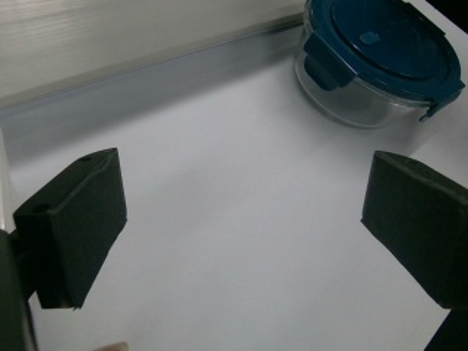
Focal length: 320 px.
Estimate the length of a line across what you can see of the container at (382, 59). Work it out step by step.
Actual span: about 14.5 cm
Edges: (294, 64), (459, 64)
Span in pixels = 459 - 294 = 165 px
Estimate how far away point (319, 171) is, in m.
0.272
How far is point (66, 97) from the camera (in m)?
0.238
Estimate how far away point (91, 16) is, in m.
0.265
